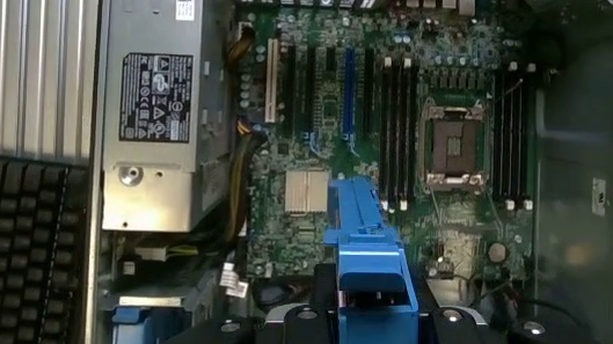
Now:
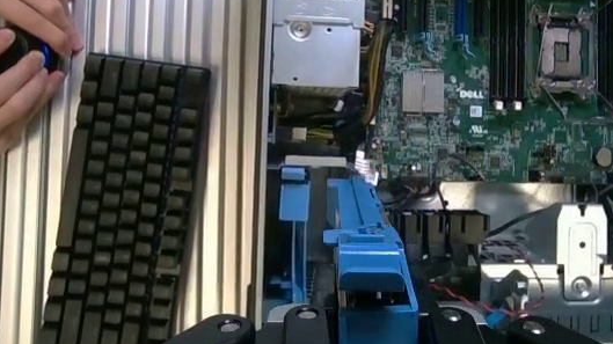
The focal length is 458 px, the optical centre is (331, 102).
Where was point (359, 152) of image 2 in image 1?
[227, 264]
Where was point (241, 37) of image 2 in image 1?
hidden
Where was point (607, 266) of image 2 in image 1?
out of view
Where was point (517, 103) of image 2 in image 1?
[402, 203]
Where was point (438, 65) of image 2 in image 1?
[326, 162]
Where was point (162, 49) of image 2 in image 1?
[53, 145]
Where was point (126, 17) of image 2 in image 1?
[17, 114]
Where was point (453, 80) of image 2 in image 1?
[341, 177]
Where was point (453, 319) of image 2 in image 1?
on the gripper
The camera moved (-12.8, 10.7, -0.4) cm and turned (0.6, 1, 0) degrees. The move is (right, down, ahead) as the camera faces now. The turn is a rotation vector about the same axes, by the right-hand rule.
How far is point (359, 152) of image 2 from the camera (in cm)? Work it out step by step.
Same point in image 1: (227, 264)
Lens distortion: small
With the camera's turn undone = (227, 264) rotated by (-0.6, -1, 0) degrees = (218, 270)
Disparity in x = 218 - 359 = -141 px
Pixels from centre = 218 - 331 = -113 px
Depth = (focal length * move right - pixels from centre * move ahead) / disparity = (458 * (-12.8) - (-113) * (-0.4)) / (-141) = (-5862.4 - 45.2) / (-141) = -5907.6 / (-141) = 41.9 cm
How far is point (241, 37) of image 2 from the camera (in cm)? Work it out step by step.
Same point in image 1: hidden, so can't triangulate
Estimated depth: about 49.1 cm
